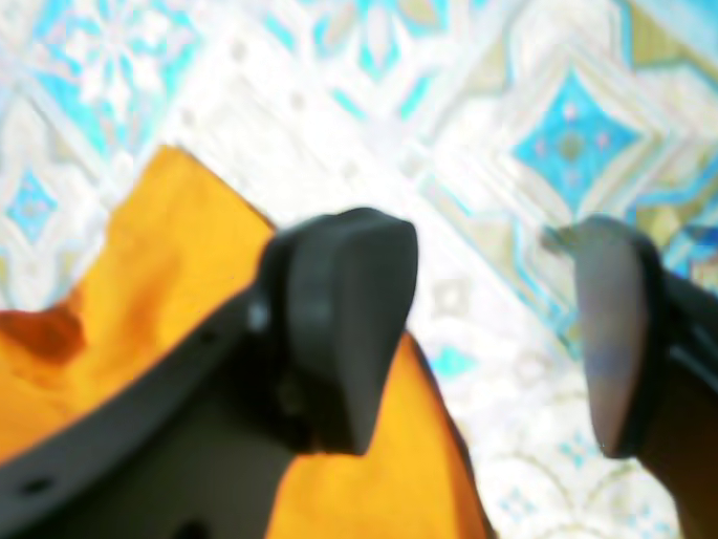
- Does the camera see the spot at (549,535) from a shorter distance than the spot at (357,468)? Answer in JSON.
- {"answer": true}
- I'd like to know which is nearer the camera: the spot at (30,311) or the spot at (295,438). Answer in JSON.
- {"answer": "spot at (295,438)"}
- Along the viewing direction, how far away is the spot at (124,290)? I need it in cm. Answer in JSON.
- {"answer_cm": 25.8}
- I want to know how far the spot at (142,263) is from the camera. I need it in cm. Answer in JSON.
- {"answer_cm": 25.2}
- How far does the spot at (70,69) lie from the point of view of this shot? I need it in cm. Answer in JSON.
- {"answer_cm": 27.5}
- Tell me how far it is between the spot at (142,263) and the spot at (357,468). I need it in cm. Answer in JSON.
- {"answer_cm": 12.2}
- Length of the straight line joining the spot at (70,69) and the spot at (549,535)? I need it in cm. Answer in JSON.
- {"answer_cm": 26.7}
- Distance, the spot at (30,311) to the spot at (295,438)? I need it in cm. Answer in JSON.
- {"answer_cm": 23.0}
